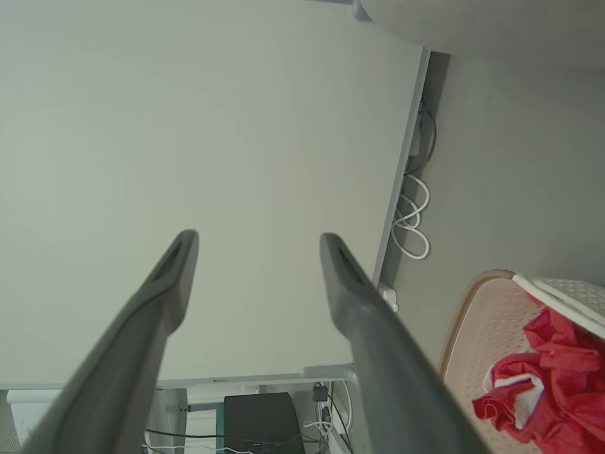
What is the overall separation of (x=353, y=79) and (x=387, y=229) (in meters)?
0.36

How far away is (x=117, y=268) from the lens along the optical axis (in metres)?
0.67

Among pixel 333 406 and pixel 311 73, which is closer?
pixel 311 73

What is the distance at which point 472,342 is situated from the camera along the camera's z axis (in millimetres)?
475

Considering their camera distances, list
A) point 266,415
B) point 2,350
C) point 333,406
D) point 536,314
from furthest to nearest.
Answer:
point 266,415 > point 333,406 > point 2,350 > point 536,314

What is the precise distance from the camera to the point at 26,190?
554 mm

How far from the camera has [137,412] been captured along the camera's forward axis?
2.25 inches

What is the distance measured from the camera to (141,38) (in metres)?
0.51

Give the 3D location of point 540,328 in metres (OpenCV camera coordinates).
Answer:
(0.288, 0.124, 0.402)

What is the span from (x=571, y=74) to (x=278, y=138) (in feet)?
1.53

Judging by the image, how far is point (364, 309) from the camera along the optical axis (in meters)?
0.08

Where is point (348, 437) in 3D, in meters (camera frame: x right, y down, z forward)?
(0.177, 0.813, 1.204)

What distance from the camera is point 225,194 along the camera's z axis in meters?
0.67

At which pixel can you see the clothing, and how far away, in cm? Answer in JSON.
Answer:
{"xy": [573, 378], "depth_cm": 32.5}

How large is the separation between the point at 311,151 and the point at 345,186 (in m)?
0.12

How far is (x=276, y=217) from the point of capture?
718 millimetres

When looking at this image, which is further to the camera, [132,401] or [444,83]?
[444,83]

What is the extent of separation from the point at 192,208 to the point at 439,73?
2.069 feet
